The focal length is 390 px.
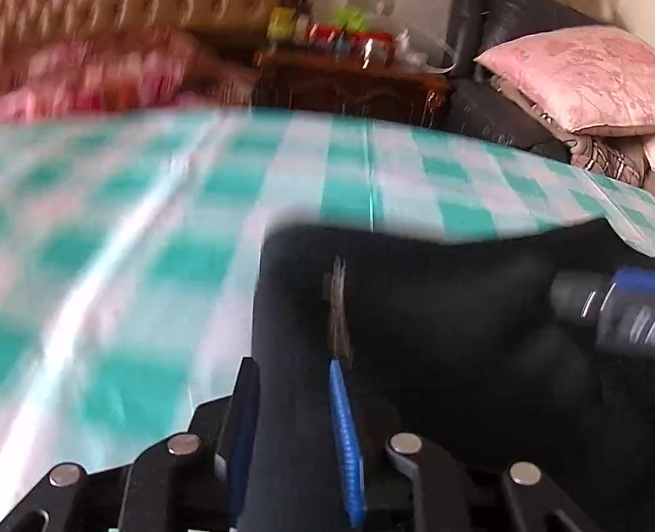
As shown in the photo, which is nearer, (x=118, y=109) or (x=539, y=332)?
(x=539, y=332)

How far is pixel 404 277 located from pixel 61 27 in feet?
5.516

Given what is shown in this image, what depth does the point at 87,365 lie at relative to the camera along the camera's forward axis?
195 millimetres

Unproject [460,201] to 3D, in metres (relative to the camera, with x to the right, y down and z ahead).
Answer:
(0.143, -0.069, 0.401)

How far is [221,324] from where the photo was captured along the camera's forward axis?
23.6 cm

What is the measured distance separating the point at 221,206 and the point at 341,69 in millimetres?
833

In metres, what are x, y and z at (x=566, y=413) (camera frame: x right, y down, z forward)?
(0.131, 0.078, 0.174)

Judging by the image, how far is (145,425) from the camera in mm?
175

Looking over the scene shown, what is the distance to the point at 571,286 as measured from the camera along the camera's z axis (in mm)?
205

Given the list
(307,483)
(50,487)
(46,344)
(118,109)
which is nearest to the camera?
(50,487)

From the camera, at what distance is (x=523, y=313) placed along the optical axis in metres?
0.217

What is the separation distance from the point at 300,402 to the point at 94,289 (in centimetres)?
17.7

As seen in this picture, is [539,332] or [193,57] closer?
[539,332]

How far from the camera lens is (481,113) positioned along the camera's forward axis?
0.850 m

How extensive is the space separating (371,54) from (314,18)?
0.356m

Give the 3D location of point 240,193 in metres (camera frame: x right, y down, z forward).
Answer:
(-0.082, -0.069, 0.365)

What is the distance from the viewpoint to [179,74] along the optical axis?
2.949 ft

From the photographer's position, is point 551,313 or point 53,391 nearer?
point 53,391

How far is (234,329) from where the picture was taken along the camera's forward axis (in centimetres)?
23.5

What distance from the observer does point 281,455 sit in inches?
5.64

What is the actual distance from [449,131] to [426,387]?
1037mm

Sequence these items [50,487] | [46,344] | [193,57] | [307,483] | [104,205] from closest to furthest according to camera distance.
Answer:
[50,487]
[307,483]
[46,344]
[104,205]
[193,57]

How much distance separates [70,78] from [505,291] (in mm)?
1018
